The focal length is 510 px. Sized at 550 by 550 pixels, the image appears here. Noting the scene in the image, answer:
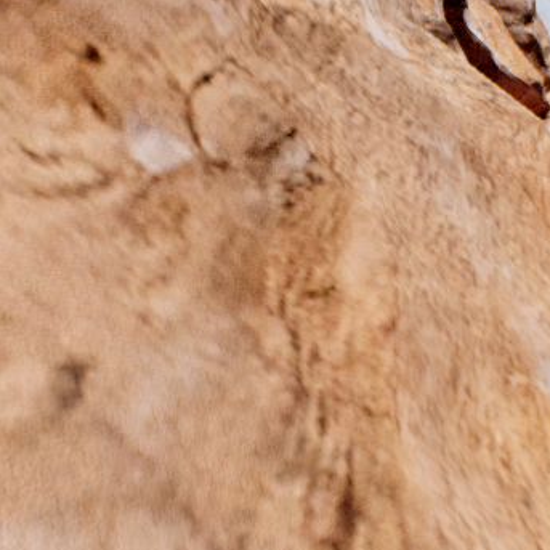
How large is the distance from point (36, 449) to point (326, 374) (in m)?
2.67

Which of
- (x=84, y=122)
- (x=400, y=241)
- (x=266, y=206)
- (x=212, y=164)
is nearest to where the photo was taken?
(x=84, y=122)

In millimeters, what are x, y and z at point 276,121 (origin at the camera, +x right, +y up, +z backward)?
(32, 1756, -5668)

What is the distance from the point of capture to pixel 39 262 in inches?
123

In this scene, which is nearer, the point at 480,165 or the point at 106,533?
the point at 106,533

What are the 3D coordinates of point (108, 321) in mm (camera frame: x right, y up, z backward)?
(-1059, -281, -3418)

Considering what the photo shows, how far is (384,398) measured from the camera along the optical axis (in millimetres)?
4927

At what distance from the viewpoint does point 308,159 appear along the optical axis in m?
5.81

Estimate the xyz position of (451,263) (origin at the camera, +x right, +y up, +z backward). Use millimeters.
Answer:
(2499, 179, -7085)

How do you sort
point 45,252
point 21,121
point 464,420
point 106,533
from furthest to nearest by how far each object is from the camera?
point 464,420
point 21,121
point 45,252
point 106,533

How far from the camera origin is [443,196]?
7551mm

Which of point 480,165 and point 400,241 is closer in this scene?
point 400,241

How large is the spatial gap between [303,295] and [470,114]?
6.15 meters

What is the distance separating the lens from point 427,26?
46.4ft

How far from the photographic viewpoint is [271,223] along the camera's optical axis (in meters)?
5.44

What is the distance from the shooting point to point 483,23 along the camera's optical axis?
33.5 m

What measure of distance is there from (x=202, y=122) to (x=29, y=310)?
2.77 metres

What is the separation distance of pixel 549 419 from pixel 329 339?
3.76 m

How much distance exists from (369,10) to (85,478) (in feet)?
29.7

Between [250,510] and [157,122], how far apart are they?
324 centimetres

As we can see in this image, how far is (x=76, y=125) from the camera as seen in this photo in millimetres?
3922

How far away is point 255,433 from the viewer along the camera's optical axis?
13.3 feet

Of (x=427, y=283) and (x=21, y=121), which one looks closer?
(x=21, y=121)
